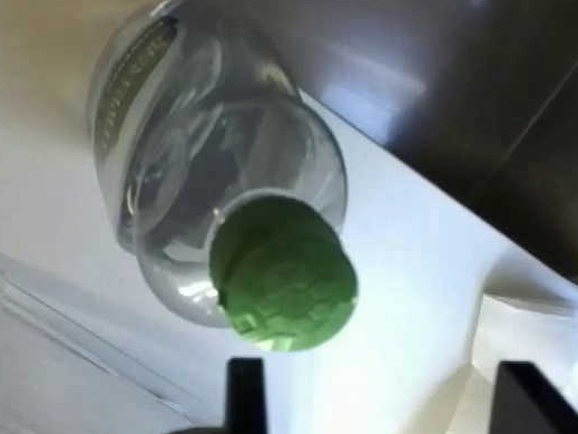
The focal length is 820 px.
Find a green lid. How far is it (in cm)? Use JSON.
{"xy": [282, 270], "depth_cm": 17.4}
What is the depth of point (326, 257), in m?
0.176
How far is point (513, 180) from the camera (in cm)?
61.1
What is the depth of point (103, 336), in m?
0.420
